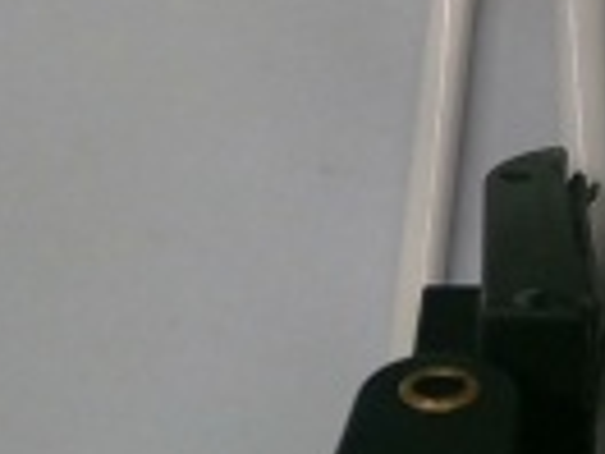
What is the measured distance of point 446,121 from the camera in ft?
0.508

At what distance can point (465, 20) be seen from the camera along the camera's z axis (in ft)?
0.528

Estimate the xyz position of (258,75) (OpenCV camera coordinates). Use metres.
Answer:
(-0.007, -0.025, 0.168)

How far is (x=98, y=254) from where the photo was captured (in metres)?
0.163

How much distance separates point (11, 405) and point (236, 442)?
0.035 m

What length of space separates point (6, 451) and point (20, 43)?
0.235 feet

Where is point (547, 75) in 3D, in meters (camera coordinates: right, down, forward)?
(0.039, -0.024, 0.153)

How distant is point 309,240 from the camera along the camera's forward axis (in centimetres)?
15.4

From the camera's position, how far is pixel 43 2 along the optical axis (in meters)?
0.188

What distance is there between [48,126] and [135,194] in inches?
0.87

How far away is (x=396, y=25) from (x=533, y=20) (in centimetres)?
2.3

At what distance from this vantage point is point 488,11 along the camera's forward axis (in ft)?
0.529

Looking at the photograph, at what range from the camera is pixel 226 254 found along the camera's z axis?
6.18 inches

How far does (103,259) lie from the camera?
163mm

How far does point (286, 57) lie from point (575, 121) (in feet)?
0.187

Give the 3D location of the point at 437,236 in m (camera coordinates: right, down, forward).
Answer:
(0.020, 0.001, 0.148)

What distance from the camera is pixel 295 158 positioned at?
16.0 cm

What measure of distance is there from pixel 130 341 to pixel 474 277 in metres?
0.052
